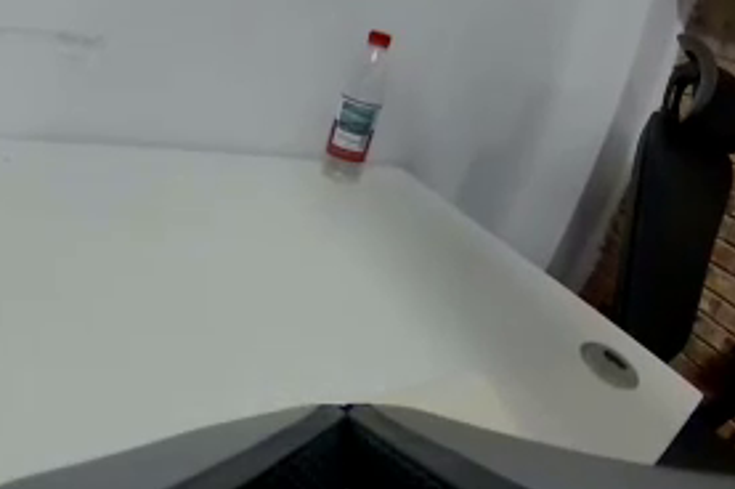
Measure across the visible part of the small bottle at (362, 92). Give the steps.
Real size ~ 22.2 cm
Edges: (341, 173), (379, 32)
Size in pixels = sqrt((379 - 341)**2 + (173 - 32)**2) = 146 px
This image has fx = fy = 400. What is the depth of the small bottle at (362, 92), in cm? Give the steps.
Depth = focal length * real size / size in pixels = 400 * 22.2 / 146 = 60.8 cm
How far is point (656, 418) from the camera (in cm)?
28.9
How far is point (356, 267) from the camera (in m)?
0.418
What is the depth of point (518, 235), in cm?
107.9
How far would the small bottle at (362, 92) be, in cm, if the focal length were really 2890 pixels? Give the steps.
Depth = focal length * real size / size in pixels = 2890 * 22.2 / 146 = 439.4 cm
